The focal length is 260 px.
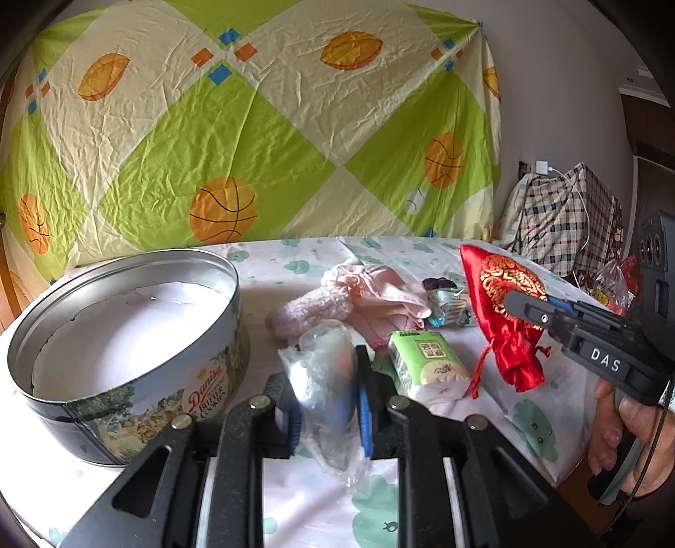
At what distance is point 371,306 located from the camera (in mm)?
246

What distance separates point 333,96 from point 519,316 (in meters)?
0.516

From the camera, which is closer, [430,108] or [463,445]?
[463,445]

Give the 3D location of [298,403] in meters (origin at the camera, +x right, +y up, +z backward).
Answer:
(-0.011, -0.039, -0.081)

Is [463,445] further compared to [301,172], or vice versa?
[301,172]

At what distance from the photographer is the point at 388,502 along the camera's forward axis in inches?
4.14

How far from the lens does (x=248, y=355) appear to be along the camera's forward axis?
217 mm

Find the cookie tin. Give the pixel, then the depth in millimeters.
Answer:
[127,350], 196 millimeters

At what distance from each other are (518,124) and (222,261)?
0.995 m

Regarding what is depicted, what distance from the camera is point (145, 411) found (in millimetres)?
104

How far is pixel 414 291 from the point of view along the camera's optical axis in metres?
0.250

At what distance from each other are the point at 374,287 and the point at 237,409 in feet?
0.611

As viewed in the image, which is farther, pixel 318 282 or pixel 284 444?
pixel 318 282

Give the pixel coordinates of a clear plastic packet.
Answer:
[325,371]

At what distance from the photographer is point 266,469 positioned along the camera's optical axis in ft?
0.406

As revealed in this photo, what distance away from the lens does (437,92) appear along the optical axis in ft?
1.541

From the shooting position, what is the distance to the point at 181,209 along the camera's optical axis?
44.4 cm

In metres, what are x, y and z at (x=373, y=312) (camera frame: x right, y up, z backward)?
(0.043, -0.024, -0.251)

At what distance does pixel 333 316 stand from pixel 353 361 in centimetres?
11.4
